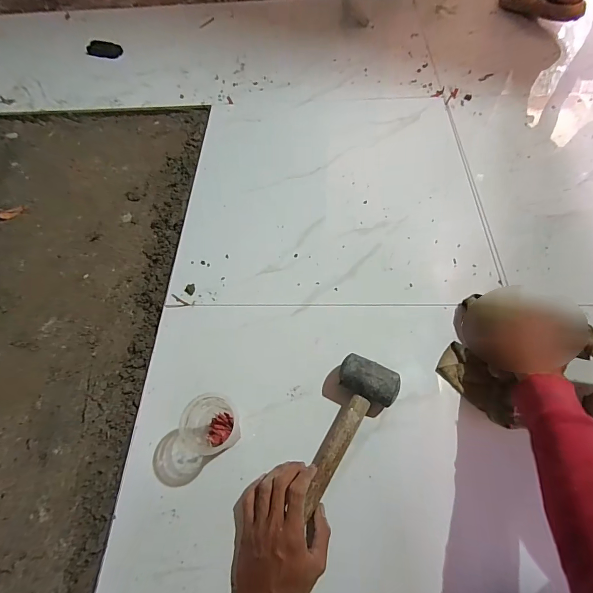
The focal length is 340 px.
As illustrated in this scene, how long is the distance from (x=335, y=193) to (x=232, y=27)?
83.5 cm

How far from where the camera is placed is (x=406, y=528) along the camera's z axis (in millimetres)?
430

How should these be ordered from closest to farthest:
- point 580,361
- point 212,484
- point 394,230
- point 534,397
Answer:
point 534,397 → point 212,484 → point 580,361 → point 394,230

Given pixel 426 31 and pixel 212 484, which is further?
pixel 426 31

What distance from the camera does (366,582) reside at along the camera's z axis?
409mm

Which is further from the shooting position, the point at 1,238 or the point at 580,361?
the point at 1,238

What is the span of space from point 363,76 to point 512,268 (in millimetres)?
681

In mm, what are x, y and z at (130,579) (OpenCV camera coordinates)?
(-206, 351, 418)

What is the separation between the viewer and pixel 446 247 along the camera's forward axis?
0.639 metres

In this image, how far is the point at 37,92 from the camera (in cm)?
95.9

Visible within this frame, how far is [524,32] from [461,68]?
0.912 feet

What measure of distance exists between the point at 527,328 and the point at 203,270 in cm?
53.8

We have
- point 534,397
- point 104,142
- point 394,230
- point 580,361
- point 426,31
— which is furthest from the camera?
point 426,31

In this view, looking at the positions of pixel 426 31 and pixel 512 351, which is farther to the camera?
pixel 426 31

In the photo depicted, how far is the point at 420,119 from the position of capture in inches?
32.67

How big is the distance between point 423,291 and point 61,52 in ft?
4.280

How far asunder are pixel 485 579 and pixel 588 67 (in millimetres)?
1248

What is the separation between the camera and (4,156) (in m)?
0.859

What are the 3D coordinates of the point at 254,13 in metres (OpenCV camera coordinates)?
(-0.146, -0.981, 1.167)

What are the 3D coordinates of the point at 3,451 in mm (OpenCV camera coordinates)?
(-452, 238, 519)

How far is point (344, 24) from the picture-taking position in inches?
42.22

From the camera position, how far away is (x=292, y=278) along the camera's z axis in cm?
62.6

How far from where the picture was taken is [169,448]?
1.602ft
